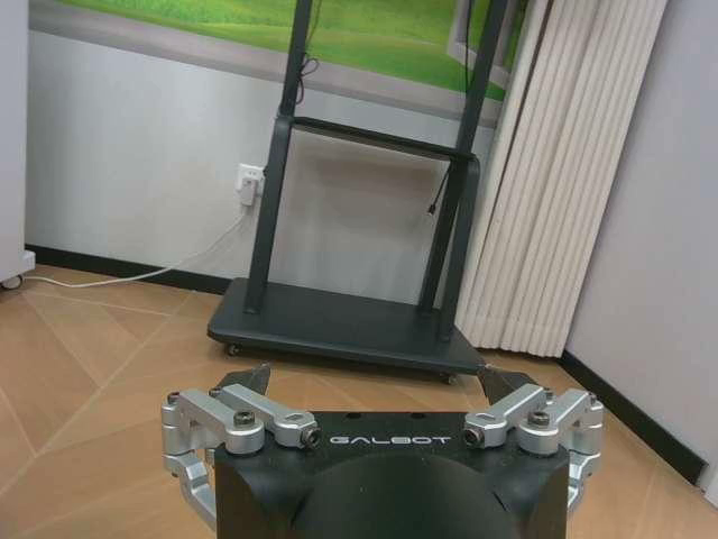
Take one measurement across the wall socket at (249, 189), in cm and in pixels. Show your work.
Real size: about 12.6 cm
Opposite edges: (249, 165), (249, 206)
Size in pixels = 206 - 165 = 41 px
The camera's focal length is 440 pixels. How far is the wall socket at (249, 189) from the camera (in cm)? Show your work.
Depth = focal length * real size / size in pixels = 440 * 12.6 / 41 = 135.2 cm
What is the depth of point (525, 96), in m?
1.238
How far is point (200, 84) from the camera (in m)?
1.291
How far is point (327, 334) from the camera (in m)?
1.093
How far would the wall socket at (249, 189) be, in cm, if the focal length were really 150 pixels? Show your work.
Depth = focal length * real size / size in pixels = 150 * 12.6 / 41 = 46.1 cm
